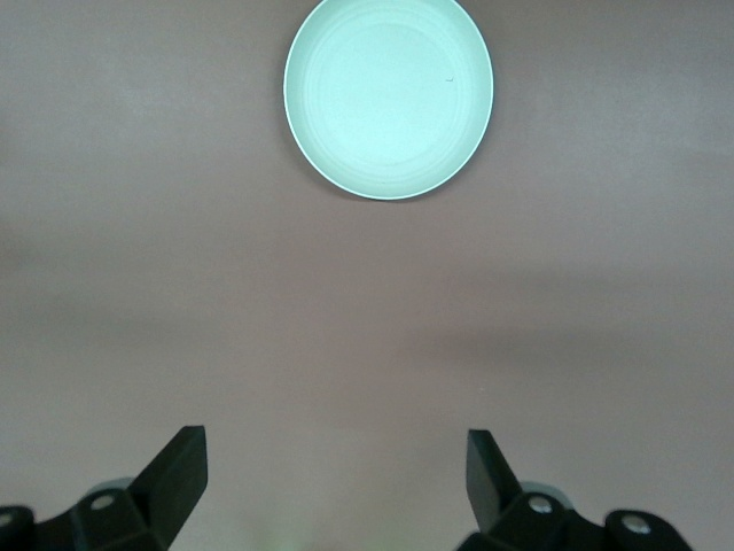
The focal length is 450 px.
Input: How far from pixel (192, 440) is pixel (700, 296)?
[A] 17.1 inches [B] 25.2 inches
Output: B
Input: From this vantage point, how far off is pixel (535, 521)?
[A] 0.8 inches [B] 1.3 inches [C] 2.2 inches [D] 3.9 inches
Output: D
Input: Which object, pixel (710, 295) or pixel (192, 440), has more distance to the camera?
[A] pixel (192, 440) [B] pixel (710, 295)
Output: B
Input: In the actual world, pixel (61, 332) is how far from pixel (710, 295)?
[A] 55.1 inches [B] 92.9 inches [C] 32.6 inches
Output: C
Input: For this image, determine the depth of pixel (700, 296).
[A] 9.4 inches [B] 14.4 inches [C] 6.2 inches [D] 22.1 inches
Output: D
Input: distance camera pixel (663, 208)
[A] 21.1 inches [B] 9.6 inches [C] 101.3 inches [D] 46.2 inches
Output: A
